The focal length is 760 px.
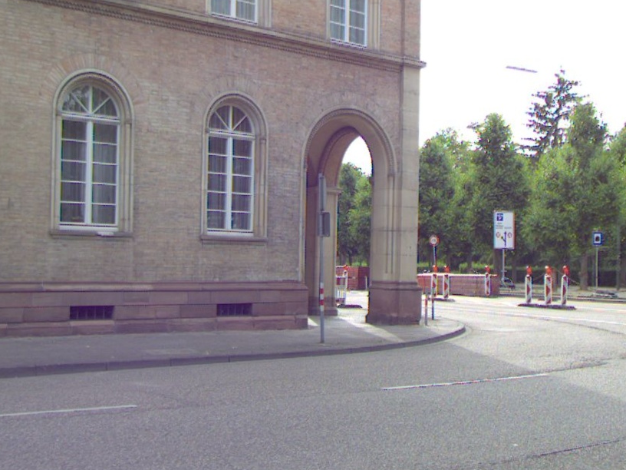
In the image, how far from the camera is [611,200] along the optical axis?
43893 millimetres

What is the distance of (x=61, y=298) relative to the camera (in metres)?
13.1

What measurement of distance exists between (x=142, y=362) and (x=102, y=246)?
365cm

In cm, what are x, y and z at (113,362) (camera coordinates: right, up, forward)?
(-287, -175, 1059)

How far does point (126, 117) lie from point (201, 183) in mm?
1957

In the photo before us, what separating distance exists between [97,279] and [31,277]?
1.19m

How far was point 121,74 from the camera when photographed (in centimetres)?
1397

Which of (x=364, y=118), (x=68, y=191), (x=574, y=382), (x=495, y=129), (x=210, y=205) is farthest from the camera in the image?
(x=495, y=129)

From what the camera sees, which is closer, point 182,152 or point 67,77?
point 67,77

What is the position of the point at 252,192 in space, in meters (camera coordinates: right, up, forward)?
(-1.29, 0.85, 15.77)

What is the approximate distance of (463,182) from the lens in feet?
169

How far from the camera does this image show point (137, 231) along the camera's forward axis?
14123 millimetres

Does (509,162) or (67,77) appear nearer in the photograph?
(67,77)

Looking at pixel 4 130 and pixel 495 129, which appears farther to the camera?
pixel 495 129

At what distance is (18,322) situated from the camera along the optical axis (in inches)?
497

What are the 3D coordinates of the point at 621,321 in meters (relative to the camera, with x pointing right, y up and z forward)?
(7.90, -2.14, 20.12)

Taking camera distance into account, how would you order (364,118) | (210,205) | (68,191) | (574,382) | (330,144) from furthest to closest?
(330,144)
(364,118)
(210,205)
(68,191)
(574,382)

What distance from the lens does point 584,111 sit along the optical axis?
45.3m

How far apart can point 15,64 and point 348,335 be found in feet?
24.8

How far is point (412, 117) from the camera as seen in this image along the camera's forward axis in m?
18.2

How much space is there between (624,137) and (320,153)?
45.8 m

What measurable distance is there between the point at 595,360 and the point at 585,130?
3672 cm

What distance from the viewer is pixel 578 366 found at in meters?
11.2
